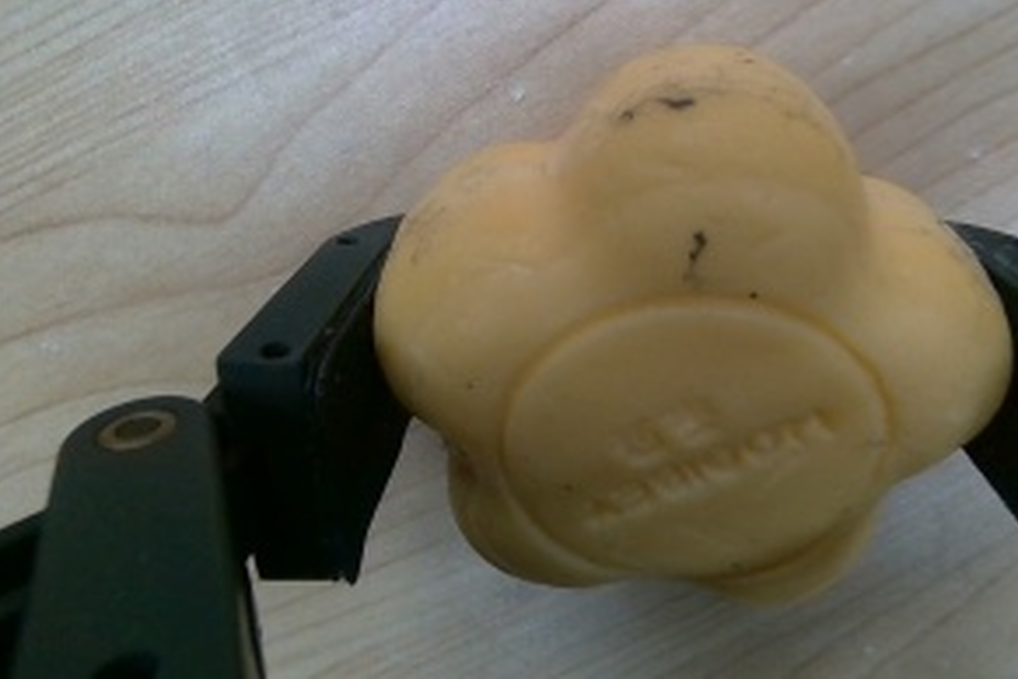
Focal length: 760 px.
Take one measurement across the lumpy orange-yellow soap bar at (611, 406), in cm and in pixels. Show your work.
True span ≈ 5.2 cm
Edges: (474, 544), (852, 165)
Apparent span = √((852 - 474)² + (544 - 165)²) = 535 px
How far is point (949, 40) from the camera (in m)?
0.103
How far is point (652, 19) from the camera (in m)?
0.103
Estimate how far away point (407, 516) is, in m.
0.120
